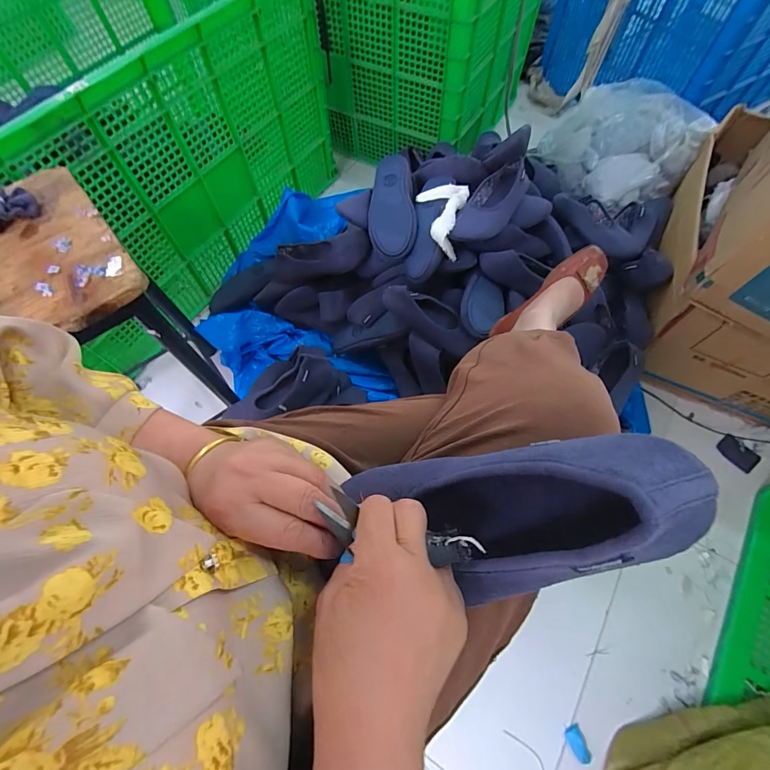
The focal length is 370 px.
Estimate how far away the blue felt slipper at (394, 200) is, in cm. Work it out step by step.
Edge pixels: (393, 154), (393, 260)
Physical size across the line of sight: about 23.0 cm
Apparent size = 260 - 154 = 106 px
Depth = focal length * physical size / apparent size = 370 * 23.0 / 106 = 80.3 cm
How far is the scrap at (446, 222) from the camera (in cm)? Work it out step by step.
Edge pixels: (451, 183), (451, 261)
Physical size across the line of sight: about 16.4 cm
Apparent size = 261 - 183 = 78 px
Depth = focal length * physical size / apparent size = 370 * 16.4 / 78 = 77.8 cm
